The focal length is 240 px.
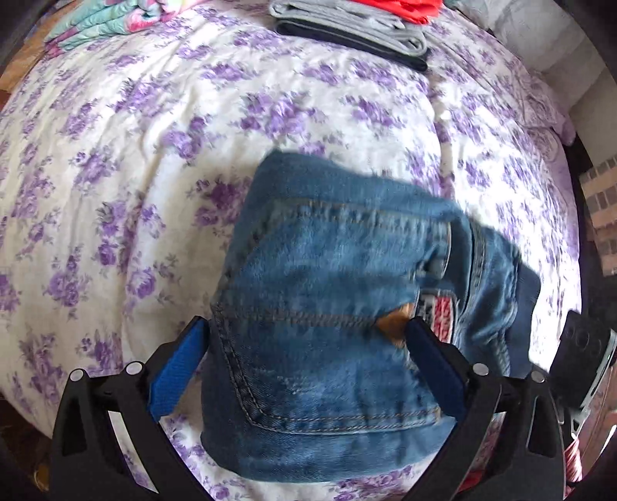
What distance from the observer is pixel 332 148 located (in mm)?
182

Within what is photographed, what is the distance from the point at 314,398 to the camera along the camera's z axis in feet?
0.296

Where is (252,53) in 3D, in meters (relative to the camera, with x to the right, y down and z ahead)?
(-0.063, -0.234, 0.200)

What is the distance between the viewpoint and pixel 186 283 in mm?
137

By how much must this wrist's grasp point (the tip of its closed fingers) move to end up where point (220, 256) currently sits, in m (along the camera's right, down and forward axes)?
(-0.055, -0.033, 0.016)

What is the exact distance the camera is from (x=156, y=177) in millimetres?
146

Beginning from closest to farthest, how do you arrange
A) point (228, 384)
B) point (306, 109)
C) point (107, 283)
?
point (228, 384) → point (107, 283) → point (306, 109)

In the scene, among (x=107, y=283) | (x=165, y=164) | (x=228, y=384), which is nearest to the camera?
(x=228, y=384)

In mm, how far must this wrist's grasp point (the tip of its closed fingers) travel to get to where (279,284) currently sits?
36

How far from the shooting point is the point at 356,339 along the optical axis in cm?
10.0

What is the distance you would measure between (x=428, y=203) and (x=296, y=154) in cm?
7.7

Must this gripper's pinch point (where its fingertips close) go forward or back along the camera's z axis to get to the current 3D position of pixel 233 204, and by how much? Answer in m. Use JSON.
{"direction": "forward", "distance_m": 0.026}

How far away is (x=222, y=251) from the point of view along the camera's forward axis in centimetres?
14.7

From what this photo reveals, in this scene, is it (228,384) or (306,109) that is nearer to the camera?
(228,384)

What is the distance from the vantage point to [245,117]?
0.579ft

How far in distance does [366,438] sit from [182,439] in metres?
0.119

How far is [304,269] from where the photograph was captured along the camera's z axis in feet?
0.345

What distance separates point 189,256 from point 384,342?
12.6 centimetres

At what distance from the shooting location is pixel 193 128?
16.4 centimetres

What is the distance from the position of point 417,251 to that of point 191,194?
0.149 metres

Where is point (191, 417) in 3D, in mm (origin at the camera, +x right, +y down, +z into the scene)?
(-76, 109, 115)

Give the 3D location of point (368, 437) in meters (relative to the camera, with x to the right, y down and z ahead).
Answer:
(0.030, 0.090, 0.087)

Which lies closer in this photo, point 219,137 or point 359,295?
point 359,295

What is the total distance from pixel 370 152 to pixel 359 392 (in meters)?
0.182

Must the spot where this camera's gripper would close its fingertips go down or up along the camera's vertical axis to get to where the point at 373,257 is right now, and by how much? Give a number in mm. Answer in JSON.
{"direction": "up", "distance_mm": 33}

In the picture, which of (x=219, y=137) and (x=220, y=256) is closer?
(x=220, y=256)

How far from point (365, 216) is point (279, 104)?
0.151 m
